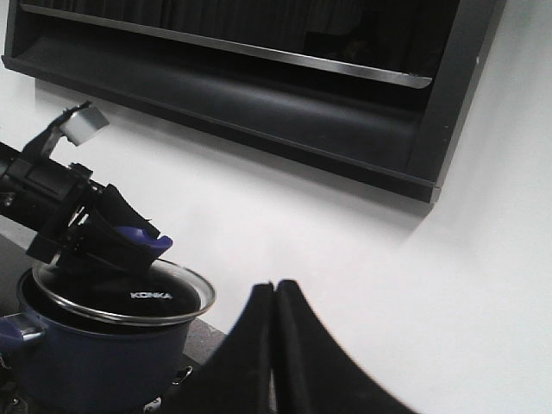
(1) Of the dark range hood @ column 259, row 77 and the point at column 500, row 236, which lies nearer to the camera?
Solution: the point at column 500, row 236
